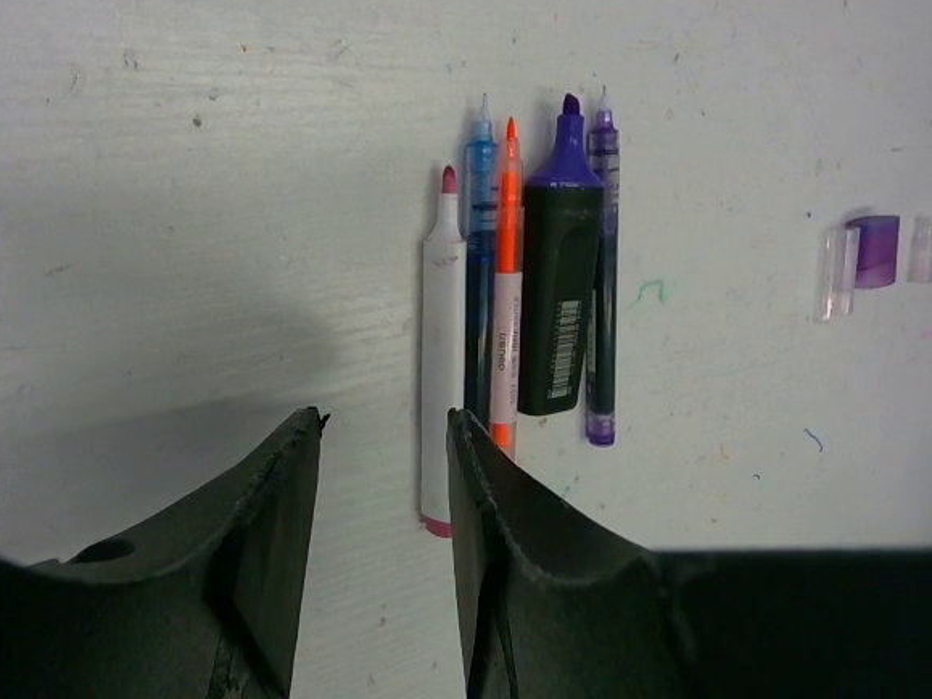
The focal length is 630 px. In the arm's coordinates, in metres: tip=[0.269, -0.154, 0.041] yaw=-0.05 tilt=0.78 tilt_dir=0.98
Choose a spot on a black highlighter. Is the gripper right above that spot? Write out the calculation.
Black highlighter: pixel (560, 297)
Going straight down, the gripper lands at: (343, 383)
Gap right in the picture ≈ 0.066 m
Gap up in the picture ≈ 0.022 m
Picture right, in the arm's axes = (cos(yaw), sin(yaw)) = (cos(-0.05), sin(-0.05)) = (0.999, -0.050)
Picture up, in the arm's axes = (-sin(yaw), cos(yaw)) = (0.050, 0.999)
Move = gap right * picture right + gap up * picture up = 0.066 * (0.999, -0.050) + 0.022 * (0.050, 0.999) = (0.067, 0.019) m
New position = tip + move = (0.269, -0.154) + (0.067, 0.019) = (0.336, -0.135) m
Length of the move = sqrt(0.067^2 + 0.019^2) = 0.070 m
Lined up (within 0.02 m)? 0.070 >= 0.02, so no
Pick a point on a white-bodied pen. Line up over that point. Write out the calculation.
White-bodied pen: pixel (441, 351)
Going straight down, the gripper lands at: (343, 383)
Gap right in the picture ≈ 0.029 m
Gap up in the picture ≈ 0.007 m
Picture right, in the arm's axes = (cos(yaw), sin(yaw)) = (cos(-0.05), sin(-0.05)) = (0.999, -0.050)
Picture up, in the arm's axes = (-sin(yaw), cos(yaw)) = (0.050, 0.999)
Move = gap right * picture right + gap up * picture up = 0.029 * (0.999, -0.050) + 0.007 * (0.050, 0.999) = (0.029, 0.006) m
New position = tip + move = (0.269, -0.154) + (0.029, 0.006) = (0.298, -0.148) m
Length of the move = sqrt(0.029^2 + 0.006^2) = 0.030 m
Lined up already (within 0.02 m)? 0.030 >= 0.02, so no
